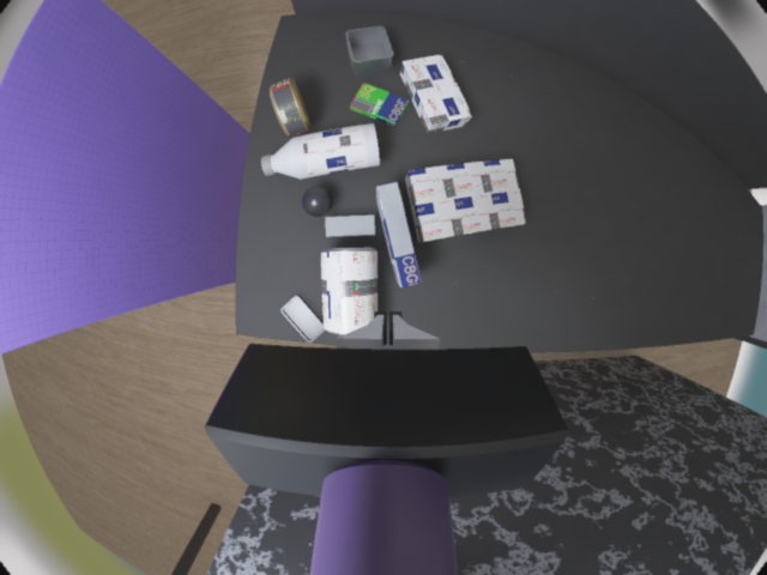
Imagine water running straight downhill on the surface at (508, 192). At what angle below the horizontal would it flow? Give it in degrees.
0 degrees
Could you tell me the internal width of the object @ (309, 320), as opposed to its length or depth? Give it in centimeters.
3.2 centimetres
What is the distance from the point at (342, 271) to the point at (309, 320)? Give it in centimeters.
12.1 centimetres
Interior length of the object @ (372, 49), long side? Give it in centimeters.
6.9 centimetres
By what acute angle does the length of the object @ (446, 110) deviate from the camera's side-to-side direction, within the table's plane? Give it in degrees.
71 degrees
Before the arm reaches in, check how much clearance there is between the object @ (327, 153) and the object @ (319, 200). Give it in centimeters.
1.4 centimetres
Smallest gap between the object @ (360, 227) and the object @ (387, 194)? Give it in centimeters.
0.9 centimetres
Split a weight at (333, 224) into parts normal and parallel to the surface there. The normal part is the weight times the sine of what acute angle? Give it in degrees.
90 degrees
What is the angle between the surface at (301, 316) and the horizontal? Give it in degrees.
0 degrees
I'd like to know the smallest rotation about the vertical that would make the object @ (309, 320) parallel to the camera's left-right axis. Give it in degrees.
50 degrees
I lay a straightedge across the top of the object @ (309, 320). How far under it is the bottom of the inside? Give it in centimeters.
0.8 centimetres
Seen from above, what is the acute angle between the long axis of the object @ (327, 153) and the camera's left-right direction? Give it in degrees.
9 degrees
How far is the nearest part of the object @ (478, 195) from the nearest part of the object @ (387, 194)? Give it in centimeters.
2.0 centimetres
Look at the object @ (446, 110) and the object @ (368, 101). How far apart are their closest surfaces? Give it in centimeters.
0.9 centimetres
